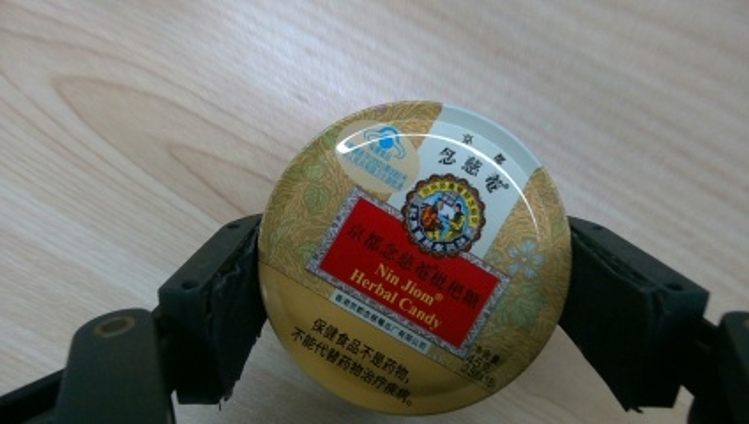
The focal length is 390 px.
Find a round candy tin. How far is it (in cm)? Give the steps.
Pixel: (414, 232)
Opposite edges: (260, 258), (569, 258)
Size in pixels = 569 - 260 = 309 px
True size ≈ 6.4 cm
Depth = focal length * true size / size in pixels = 390 * 6.4 / 309 = 8.1 cm
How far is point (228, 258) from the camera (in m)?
0.07
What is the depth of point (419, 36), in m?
0.12
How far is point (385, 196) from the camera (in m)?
0.08
